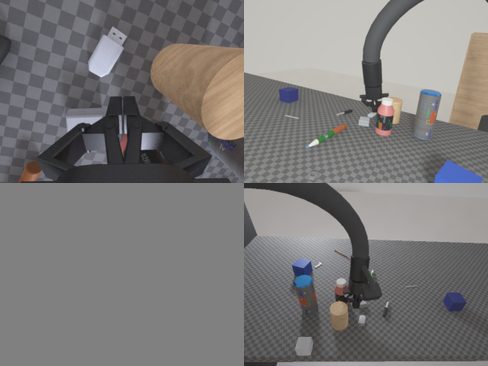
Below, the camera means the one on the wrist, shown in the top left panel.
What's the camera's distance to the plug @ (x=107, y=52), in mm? 124
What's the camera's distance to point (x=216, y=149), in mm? 172
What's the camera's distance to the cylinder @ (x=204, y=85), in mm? 76
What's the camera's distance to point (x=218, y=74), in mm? 73
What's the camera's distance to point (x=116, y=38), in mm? 124
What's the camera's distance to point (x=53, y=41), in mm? 122
